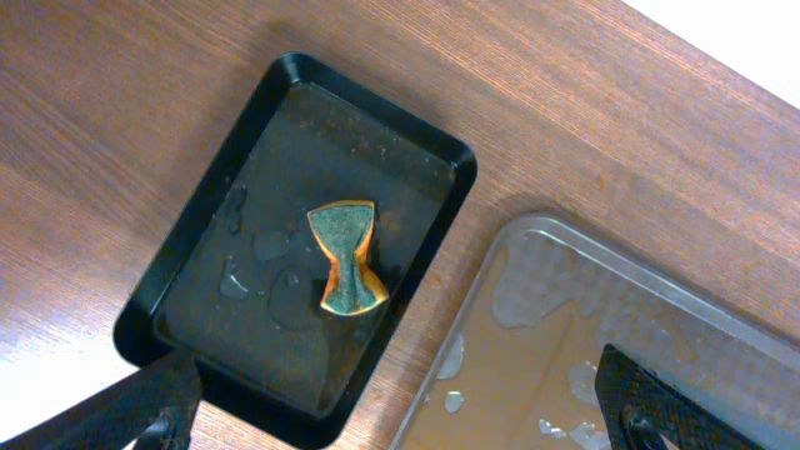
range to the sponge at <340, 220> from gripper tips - 24.0 centimeters
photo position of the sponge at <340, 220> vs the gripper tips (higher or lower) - higher
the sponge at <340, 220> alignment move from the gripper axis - left: 4.9 centimeters, then down: 6.8 centimeters
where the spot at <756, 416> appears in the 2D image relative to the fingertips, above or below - below
